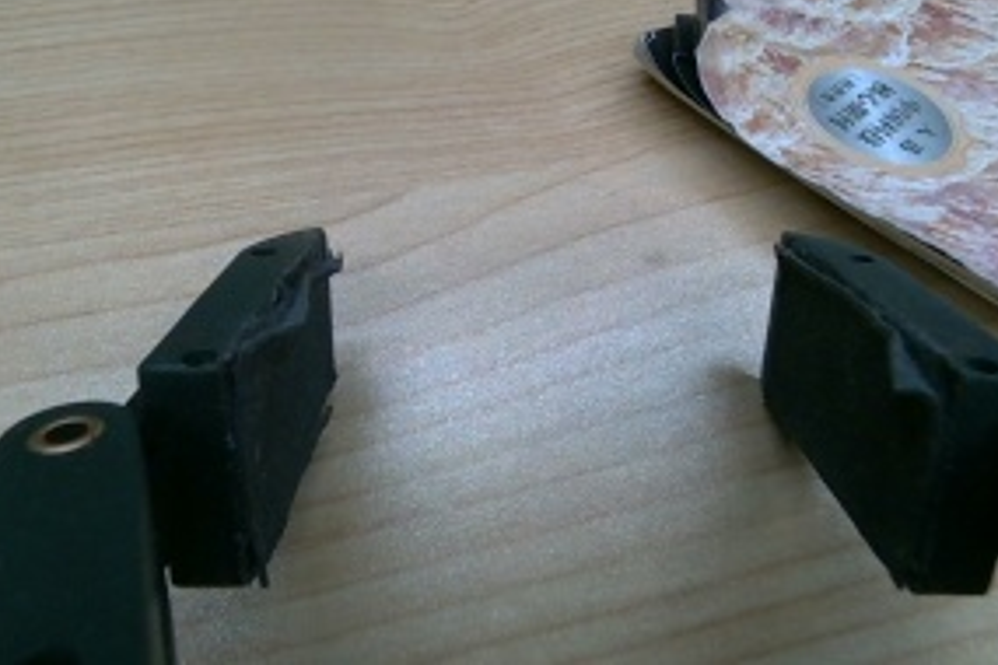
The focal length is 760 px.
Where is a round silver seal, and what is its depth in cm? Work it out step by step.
Pixel: (877, 113)
Endpoints: (811, 90), (949, 141)
Apparent size = √((949 - 811)² + (141 - 90)²) = 147 px
True size ≈ 2.4 cm
Depth = focal length · true size / apparent size = 760 · 2.4 / 147 = 12.4 cm
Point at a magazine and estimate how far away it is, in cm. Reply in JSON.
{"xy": [964, 61], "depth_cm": 13.9}
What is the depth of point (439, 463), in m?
0.099
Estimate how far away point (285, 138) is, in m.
0.130
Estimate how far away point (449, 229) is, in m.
0.119
